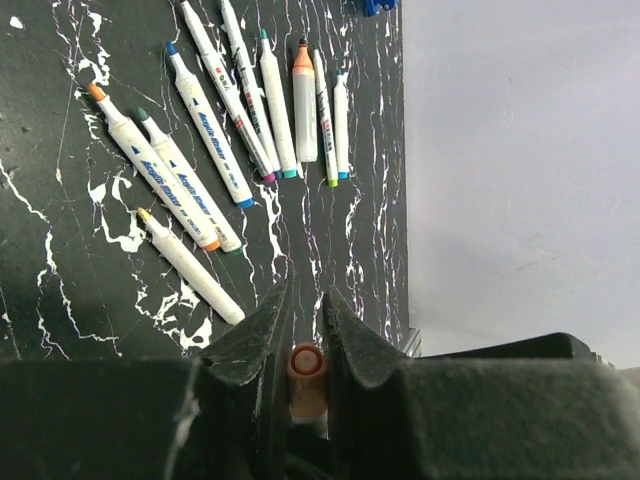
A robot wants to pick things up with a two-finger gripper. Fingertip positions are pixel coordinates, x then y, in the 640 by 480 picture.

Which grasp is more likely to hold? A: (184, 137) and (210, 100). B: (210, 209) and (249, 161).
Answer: A

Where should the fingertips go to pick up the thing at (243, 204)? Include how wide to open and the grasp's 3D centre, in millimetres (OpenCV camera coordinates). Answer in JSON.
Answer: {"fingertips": [[199, 176], [231, 134]], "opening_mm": 43, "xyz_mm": [-63, -58, 255]}

